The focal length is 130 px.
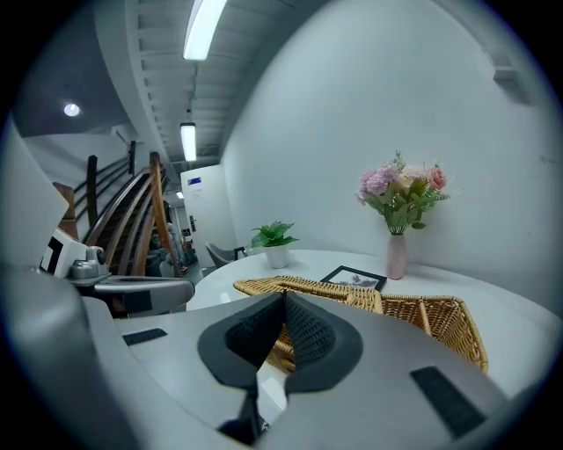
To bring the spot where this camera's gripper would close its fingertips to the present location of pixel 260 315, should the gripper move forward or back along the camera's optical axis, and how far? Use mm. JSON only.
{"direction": "back", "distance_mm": 34}

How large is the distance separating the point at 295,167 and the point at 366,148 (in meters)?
0.42

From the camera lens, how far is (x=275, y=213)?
1029mm

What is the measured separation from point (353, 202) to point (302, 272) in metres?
0.34

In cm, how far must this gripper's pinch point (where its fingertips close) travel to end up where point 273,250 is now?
38.9

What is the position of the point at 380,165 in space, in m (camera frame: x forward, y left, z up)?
(0.380, -0.335, 0.211)

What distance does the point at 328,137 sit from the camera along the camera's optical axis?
517 mm

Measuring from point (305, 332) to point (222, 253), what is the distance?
1.27 meters

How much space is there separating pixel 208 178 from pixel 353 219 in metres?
2.70

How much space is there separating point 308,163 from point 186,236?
3.92 metres

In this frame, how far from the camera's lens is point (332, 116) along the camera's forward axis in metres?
0.47

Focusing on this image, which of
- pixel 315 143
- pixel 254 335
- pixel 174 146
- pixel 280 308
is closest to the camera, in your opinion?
pixel 254 335

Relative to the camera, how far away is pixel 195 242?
246.1cm

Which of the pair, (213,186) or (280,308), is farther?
(213,186)

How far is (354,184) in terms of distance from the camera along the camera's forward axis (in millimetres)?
481

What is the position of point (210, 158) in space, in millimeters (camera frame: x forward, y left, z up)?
(2573, 1640, 1518)

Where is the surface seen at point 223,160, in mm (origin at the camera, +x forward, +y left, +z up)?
(2312, 1190, 1290)

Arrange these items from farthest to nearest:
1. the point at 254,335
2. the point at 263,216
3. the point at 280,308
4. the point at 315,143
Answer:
1. the point at 263,216
2. the point at 315,143
3. the point at 280,308
4. the point at 254,335

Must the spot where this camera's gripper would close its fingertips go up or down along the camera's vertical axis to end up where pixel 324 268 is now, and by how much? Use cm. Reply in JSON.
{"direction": "down", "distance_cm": 9.8}

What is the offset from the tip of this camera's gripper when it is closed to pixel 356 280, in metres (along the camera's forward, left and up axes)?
(0.229, -0.213, -0.101)

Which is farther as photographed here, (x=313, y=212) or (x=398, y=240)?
(x=313, y=212)

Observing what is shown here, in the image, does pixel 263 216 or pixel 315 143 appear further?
pixel 263 216

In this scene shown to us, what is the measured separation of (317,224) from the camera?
69.5 cm

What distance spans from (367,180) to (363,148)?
0.759 ft

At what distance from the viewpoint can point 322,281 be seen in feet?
1.23

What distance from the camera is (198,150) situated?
7.843 feet

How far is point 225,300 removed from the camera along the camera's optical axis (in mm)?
351
